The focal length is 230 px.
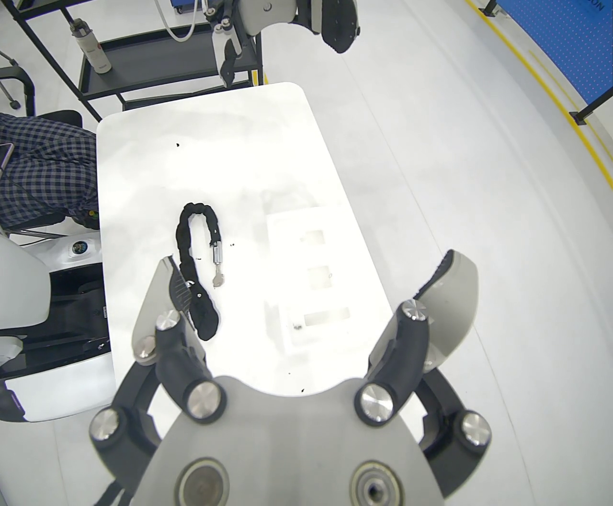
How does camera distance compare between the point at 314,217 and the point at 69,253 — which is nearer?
the point at 314,217

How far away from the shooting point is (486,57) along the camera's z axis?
5.745 feet

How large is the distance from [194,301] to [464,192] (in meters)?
1.561

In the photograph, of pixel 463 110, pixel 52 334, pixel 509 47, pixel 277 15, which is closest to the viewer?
pixel 277 15

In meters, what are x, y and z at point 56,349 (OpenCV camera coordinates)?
(-0.791, 0.340, 0.685)

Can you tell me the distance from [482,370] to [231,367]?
125.1 cm

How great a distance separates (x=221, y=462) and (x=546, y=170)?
2323 mm

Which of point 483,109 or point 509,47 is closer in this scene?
point 483,109

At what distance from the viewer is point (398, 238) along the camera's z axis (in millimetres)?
1229

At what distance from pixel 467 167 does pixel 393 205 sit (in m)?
0.616

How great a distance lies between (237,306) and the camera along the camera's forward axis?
502 millimetres

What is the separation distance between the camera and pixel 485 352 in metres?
1.088

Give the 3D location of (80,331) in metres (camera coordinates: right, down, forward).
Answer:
(-0.752, 0.297, 0.741)

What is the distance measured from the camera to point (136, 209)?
0.543m

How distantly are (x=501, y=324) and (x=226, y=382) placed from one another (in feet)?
5.129

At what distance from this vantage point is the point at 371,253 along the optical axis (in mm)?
1191

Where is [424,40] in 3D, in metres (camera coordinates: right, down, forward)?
(1.017, -1.667, 1.738)

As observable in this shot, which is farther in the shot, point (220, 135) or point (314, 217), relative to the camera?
point (220, 135)

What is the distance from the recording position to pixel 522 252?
1.265 metres

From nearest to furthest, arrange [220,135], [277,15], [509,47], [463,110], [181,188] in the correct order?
1. [277,15]
2. [181,188]
3. [220,135]
4. [463,110]
5. [509,47]

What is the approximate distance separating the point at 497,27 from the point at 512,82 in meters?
0.747

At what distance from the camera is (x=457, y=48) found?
1.745 m

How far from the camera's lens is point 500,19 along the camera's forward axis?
186.5 cm
